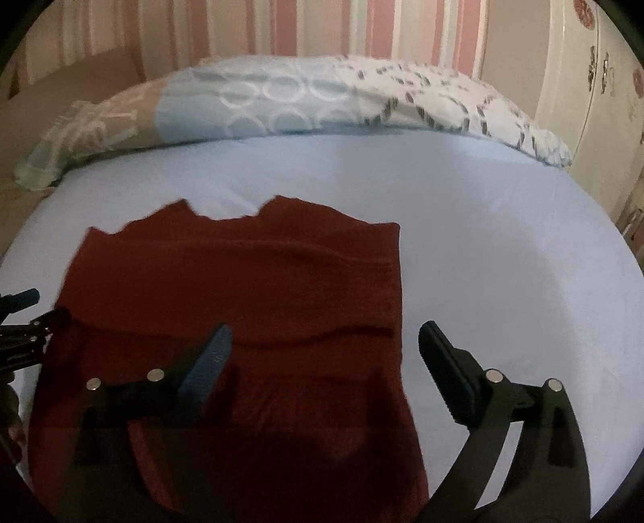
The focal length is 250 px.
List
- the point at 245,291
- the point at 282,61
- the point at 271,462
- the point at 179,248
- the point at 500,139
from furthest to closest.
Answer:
the point at 282,61 → the point at 500,139 → the point at 179,248 → the point at 245,291 → the point at 271,462

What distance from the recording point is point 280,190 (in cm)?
34.2

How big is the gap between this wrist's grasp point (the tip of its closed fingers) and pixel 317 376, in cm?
6.1

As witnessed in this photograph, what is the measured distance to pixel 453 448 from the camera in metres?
0.129

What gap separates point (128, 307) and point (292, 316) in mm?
171

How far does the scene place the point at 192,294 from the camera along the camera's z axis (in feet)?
0.675

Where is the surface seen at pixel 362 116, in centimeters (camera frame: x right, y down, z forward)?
(8.4, -29.8, 46.3)

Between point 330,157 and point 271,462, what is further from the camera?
point 330,157

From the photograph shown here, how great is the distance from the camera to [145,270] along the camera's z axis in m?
0.223

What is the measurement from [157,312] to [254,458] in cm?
15.3

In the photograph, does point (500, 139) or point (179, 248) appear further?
point (500, 139)

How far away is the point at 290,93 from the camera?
0.447m

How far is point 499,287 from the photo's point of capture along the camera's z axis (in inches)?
9.00

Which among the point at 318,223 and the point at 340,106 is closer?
the point at 318,223

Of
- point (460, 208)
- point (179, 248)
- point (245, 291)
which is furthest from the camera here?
point (460, 208)

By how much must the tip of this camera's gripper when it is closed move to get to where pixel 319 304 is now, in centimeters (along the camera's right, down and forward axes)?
(-0.3, 0.2, 7.1)

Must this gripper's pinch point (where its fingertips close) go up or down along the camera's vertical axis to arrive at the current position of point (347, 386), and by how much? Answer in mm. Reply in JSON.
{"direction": "down", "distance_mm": 55}

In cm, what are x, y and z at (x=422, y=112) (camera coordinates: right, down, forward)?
(21.9, -31.9, 44.7)

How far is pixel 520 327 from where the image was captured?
19.4 cm

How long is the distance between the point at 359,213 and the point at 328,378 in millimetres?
207

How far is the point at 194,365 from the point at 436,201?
354 millimetres

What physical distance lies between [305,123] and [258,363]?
0.475 m

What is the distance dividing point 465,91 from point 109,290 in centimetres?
93.8

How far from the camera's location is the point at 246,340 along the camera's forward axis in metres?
0.182

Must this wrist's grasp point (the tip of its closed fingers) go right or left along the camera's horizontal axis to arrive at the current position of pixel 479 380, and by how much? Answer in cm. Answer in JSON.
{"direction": "right", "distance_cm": 5.3}

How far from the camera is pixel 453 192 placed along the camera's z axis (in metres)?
0.347

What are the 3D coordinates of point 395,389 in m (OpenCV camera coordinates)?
(0.052, 0.093, 0.153)
